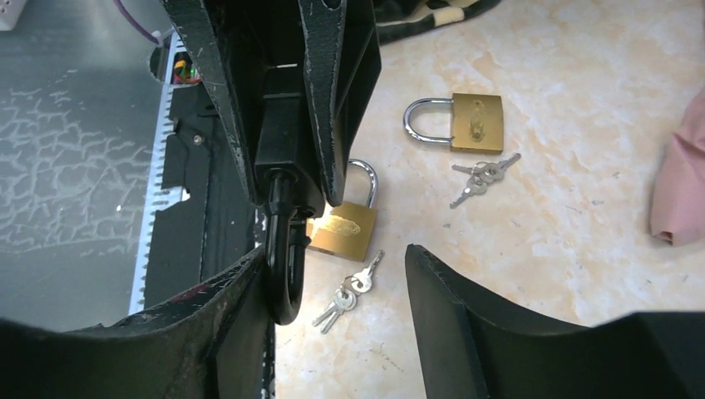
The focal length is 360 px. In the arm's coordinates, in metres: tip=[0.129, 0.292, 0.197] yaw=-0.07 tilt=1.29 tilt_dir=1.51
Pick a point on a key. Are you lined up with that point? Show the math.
Key: at (346, 299)
Where the gripper would land, going straight down: (355, 310)
Gap right in the picture ≈ -0.008 m
Gap up in the picture ≈ 0.009 m
Picture right, in the arm's axes = (cos(yaw), sin(yaw)) = (cos(-0.07), sin(-0.07)) = (0.998, -0.070)
Picture up, in the arm's axes = (-sin(yaw), cos(yaw)) = (0.070, 0.998)
Move = gap right * picture right + gap up * picture up = -0.008 * (0.998, -0.070) + 0.009 * (0.070, 0.998) = (-0.007, 0.010) m
Target = tip + move = (0.129, 0.292) + (-0.007, 0.010) = (0.122, 0.302) m
Length of the move = sqrt((-0.007)^2 + 0.010^2) = 0.012 m
Lined up (within 0.02 m)? 0.012 < 0.02, so yes
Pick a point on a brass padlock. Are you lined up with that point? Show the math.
Brass padlock: at (478, 114)
Where the gripper would land, going straight down: (355, 310)
Gap right in the picture ≈ 0.128 m
Gap up in the picture ≈ 0.189 m
Picture right, in the arm's axes = (cos(yaw), sin(yaw)) = (cos(-0.07), sin(-0.07)) = (0.998, -0.070)
Picture up, in the arm's axes = (-sin(yaw), cos(yaw)) = (0.070, 0.998)
Move = gap right * picture right + gap up * picture up = 0.128 * (0.998, -0.070) + 0.189 * (0.070, 0.998) = (0.141, 0.180) m
Target = tip + move = (0.129, 0.292) + (0.141, 0.180) = (0.270, 0.472) m
Length of the move = sqrt(0.141^2 + 0.180^2) = 0.229 m
Lined up (within 0.02 m)? 0.229 >= 0.02, so no
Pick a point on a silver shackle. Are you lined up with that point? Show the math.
Silver shackle: at (361, 164)
Where the gripper would land, going straight down: (355, 310)
Gap right in the picture ≈ 0.007 m
Gap up in the picture ≈ 0.143 m
Picture right, in the arm's axes = (cos(yaw), sin(yaw)) = (cos(-0.07), sin(-0.07)) = (0.998, -0.070)
Picture up, in the arm's axes = (-sin(yaw), cos(yaw)) = (0.070, 0.998)
Move = gap right * picture right + gap up * picture up = 0.007 * (0.998, -0.070) + 0.143 * (0.070, 0.998) = (0.017, 0.142) m
Target = tip + move = (0.129, 0.292) + (0.017, 0.142) = (0.146, 0.434) m
Length of the move = sqrt(0.017^2 + 0.142^2) = 0.143 m
Lined up (within 0.02 m)? 0.143 >= 0.02, so no
